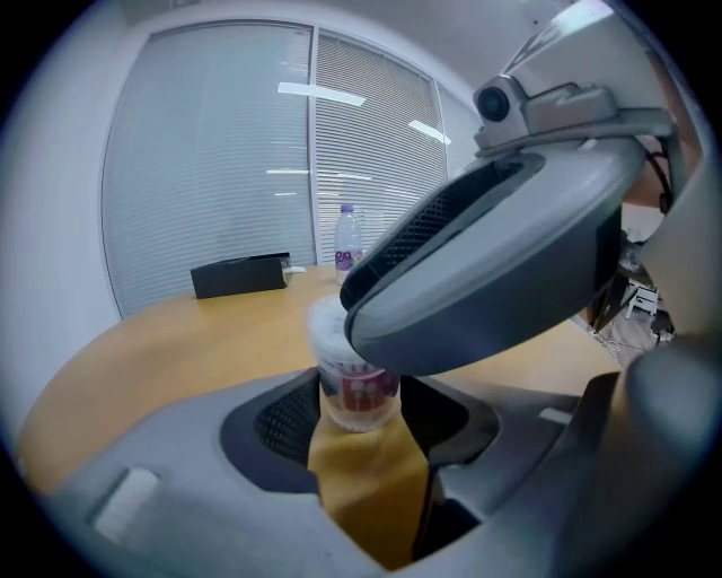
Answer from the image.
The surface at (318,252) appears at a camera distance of thirty-three inches.
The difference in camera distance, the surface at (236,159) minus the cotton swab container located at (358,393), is nineteen inches.
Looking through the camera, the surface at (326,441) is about three inches away.
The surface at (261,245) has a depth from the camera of twenty-eight inches.
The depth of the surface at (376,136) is thirty-two inches.
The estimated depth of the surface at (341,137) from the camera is twenty-nine inches.
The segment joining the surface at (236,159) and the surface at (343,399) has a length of thirty-seven inches.
